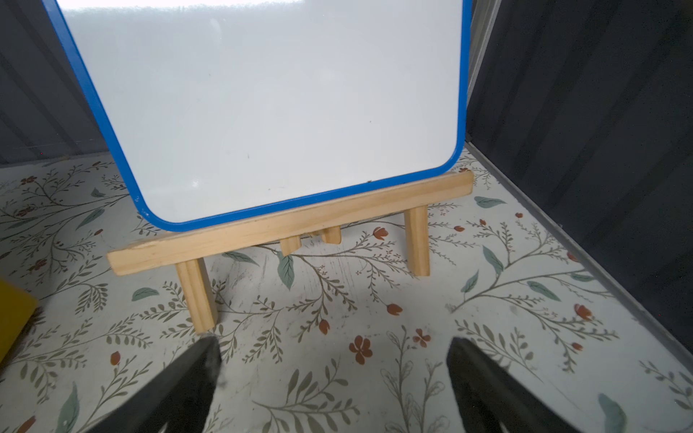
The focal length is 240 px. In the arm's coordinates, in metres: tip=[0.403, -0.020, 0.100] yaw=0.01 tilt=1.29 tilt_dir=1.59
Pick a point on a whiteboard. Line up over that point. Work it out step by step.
Whiteboard: pixel (263, 105)
Spot straight below the gripper: (340, 408)
Gap right in the image ≈ -0.038 m
Gap up in the image ≈ 0.096 m
Image right, in the arm's axes = (cos(yaw), sin(yaw)) = (cos(0.01), sin(0.01)) = (1.000, 0.010)
Image up, in the arm's axes = (-sin(yaw), cos(yaw)) = (-0.010, 1.000)
Move = gap right · image right + gap up · image up = -0.038 · (1.000, 0.010) + 0.096 · (-0.010, 1.000) = (-0.039, 0.096) m
Target = tip + move = (0.403, -0.020) + (-0.039, 0.096) = (0.364, 0.076) m
Length of the move = √((-0.039)² + 0.096²) = 0.104 m
Lined up before moving (within 0.02 m)? 0.104 ≥ 0.02, so no
